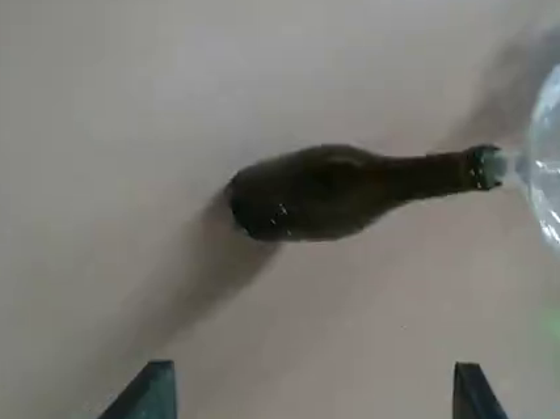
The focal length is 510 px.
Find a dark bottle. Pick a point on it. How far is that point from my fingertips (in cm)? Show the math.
Where the fingertips would meet: at (317, 373), depth: about 15.6 cm
Dark bottle: at (318, 194), depth: about 41.0 cm
Ahead = object depth - fingertip depth = 41.0 - 15.6 = 25.4 cm
Right of the fingertips: about -1.3 cm
Down from the fingertips: about -6.2 cm
Distance = sqrt(ahead^2 + right^2 + down^2) = sqrt(25.4^2 + (-1.3)^2 + (-6.2)^2) = 26.2 cm
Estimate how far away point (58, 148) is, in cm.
43.6
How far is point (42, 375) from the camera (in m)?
0.42
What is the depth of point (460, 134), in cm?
74.4
